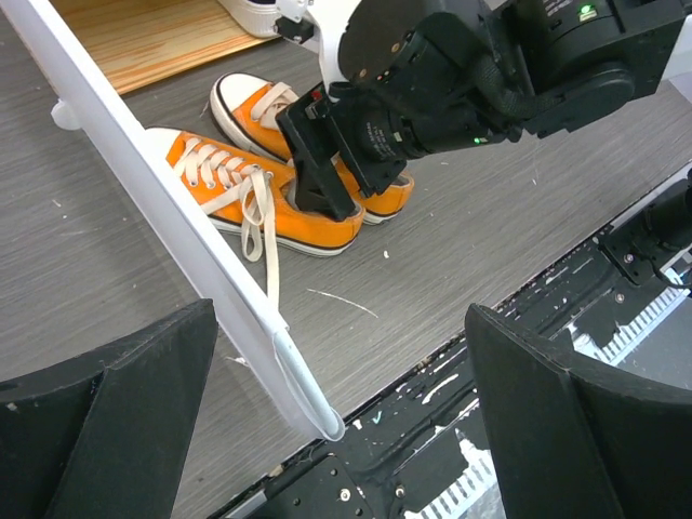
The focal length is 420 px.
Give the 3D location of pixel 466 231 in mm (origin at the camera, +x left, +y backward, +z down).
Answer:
(-143, -502, -35)

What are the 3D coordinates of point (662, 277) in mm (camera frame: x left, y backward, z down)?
(-401, -530, 21)

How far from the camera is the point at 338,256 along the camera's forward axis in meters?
0.460

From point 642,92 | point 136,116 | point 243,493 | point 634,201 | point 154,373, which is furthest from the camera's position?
point 634,201

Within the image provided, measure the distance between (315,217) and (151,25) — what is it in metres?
0.329

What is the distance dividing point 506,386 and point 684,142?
736 mm

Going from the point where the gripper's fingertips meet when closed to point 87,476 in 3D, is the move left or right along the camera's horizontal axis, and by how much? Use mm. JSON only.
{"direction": "left", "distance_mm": 44}

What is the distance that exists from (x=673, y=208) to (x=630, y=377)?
0.559 metres

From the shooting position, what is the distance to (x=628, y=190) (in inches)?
22.70

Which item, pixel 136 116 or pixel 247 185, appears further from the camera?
pixel 136 116

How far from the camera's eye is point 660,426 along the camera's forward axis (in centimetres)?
5.8

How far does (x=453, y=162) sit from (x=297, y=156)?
0.264 m

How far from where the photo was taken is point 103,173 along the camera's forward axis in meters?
0.439

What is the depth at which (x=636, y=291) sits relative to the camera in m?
0.517

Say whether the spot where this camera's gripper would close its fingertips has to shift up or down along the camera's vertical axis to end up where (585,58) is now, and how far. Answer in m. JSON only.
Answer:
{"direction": "up", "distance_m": 0.118}

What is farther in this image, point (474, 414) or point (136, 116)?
point (136, 116)

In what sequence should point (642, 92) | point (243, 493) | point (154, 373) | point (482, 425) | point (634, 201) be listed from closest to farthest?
point (154, 373) → point (642, 92) → point (243, 493) → point (482, 425) → point (634, 201)

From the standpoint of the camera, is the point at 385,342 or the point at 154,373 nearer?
the point at 154,373

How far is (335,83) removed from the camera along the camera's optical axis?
0.293 meters

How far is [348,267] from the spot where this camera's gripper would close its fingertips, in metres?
0.308

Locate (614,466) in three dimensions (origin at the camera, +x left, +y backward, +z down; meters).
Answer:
(-0.044, -0.068, 0.034)

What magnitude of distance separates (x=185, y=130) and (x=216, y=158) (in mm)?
92

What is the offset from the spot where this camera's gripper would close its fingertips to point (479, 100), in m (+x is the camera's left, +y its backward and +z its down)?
(-0.079, -0.093, -0.110)

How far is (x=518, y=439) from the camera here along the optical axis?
0.105 metres

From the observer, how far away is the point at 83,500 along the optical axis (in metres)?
0.076

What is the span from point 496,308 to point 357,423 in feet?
0.665

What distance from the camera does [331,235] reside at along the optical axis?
1.372 feet
